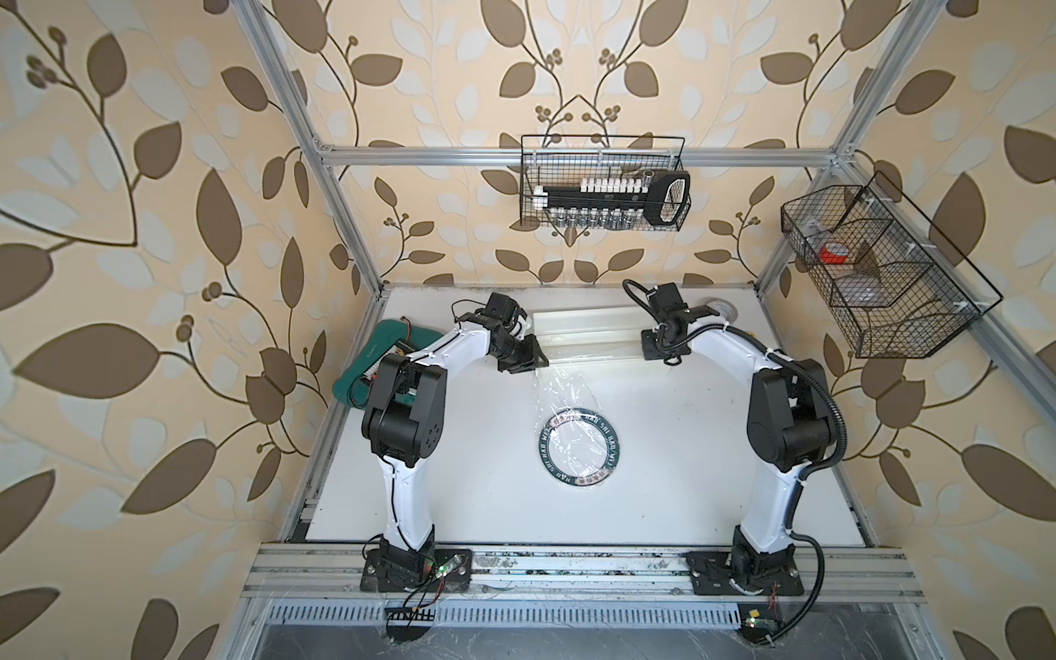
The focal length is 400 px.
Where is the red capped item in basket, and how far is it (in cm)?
(830, 252), 82.2 cm
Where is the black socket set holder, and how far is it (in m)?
(660, 198), 0.855 m
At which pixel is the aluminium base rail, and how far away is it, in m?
(275, 571), 0.770 m
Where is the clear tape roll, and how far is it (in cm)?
(725, 309), 113.8 cm
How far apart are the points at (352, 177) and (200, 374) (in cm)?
57.4
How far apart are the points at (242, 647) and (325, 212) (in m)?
0.894
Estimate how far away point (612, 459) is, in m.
0.885
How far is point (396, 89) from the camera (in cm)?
84.4
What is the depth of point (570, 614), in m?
0.717
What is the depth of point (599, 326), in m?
1.023
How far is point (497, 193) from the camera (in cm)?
102.3
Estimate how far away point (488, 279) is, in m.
1.252
